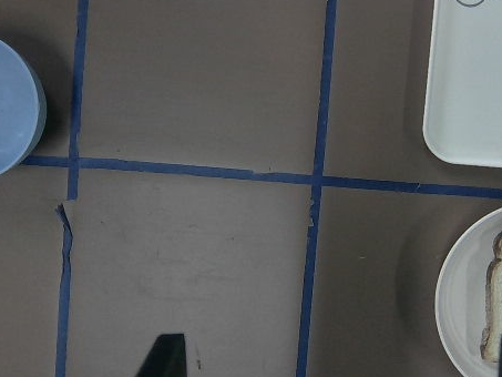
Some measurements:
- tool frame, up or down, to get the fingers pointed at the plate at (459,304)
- Move down.
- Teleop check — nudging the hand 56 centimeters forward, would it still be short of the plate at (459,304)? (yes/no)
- no
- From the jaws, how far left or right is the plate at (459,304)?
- 14.5 centimeters to the right, roughly.
